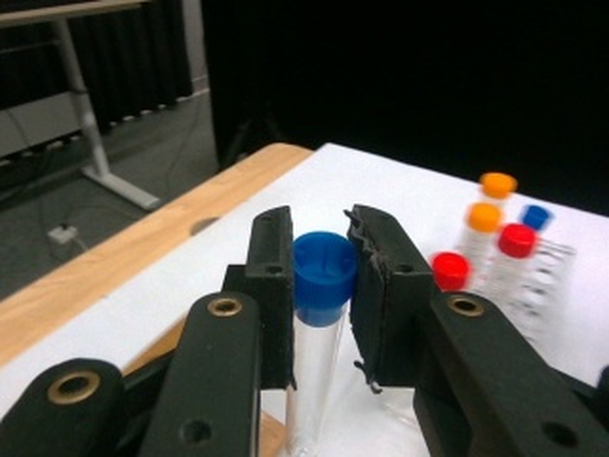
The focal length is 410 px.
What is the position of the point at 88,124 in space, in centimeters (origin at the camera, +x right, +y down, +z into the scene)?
(-85.3, -40.9, 158.0)

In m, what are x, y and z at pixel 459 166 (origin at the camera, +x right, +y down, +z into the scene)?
(0.390, -0.156, 1.066)

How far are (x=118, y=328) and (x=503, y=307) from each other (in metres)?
0.291

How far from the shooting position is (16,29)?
5.357 feet

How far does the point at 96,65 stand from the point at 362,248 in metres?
2.341

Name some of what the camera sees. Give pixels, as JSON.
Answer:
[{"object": "blue cap", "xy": [322, 267]}]

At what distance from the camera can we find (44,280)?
40.6cm

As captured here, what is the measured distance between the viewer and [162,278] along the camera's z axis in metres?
0.385

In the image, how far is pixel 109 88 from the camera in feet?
6.941

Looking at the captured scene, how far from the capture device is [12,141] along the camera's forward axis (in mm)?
1441

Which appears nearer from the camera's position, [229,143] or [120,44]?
[229,143]

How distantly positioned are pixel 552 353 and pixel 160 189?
64.61 inches

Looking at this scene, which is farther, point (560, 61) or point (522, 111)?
point (522, 111)

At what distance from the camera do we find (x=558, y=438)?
0.165 ft

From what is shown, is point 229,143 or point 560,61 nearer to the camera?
point 560,61

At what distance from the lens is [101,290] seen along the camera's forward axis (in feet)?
1.303

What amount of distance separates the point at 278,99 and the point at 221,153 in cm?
31.2

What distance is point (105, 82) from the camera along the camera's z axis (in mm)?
2084
